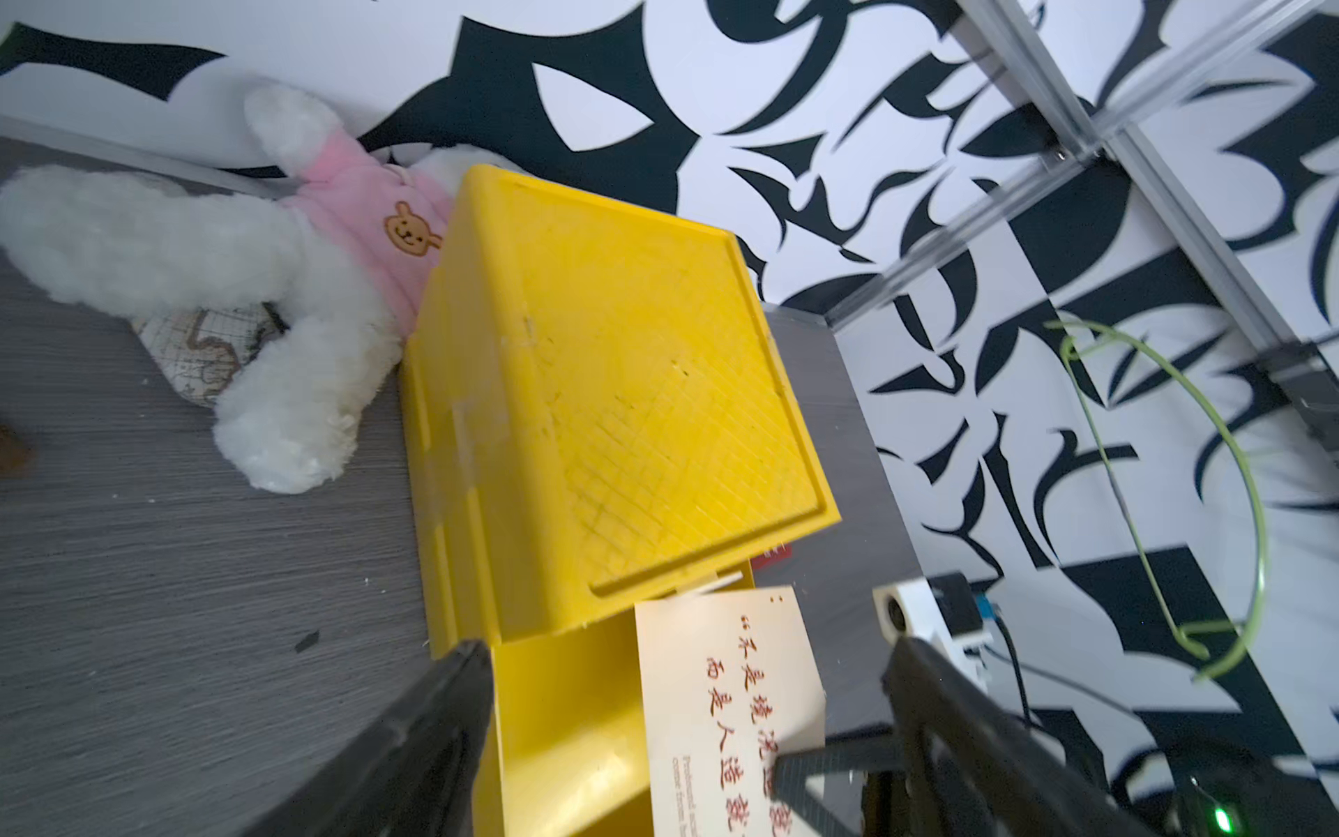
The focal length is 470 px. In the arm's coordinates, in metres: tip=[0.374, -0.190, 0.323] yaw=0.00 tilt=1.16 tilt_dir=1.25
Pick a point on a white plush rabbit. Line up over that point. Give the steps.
White plush rabbit: pixel (218, 289)
Going straight down, the gripper lands at: (529, 692)
Error right in the image ≈ -0.172 m
Error up in the image ≈ 0.195 m
Image right, in the arm's axes = (cos(yaw), sin(yaw)) = (cos(0.00), sin(0.00)) = (1.000, 0.000)
Image up, in the arm's axes = (-sin(yaw), cos(yaw)) = (0.000, 1.000)
Move = error right × image right + error up × image up = -0.172 × (1.000, 0.000) + 0.195 × (0.000, 1.000) = (-0.172, 0.195) m
New position = tip + move = (0.374, -0.190) + (-0.172, 0.195) = (0.202, 0.005) m
Distance to move = √((-0.172)² + 0.195²) = 0.260 m
Lined up already (within 0.02 m)? 0.260 ≥ 0.02, so no
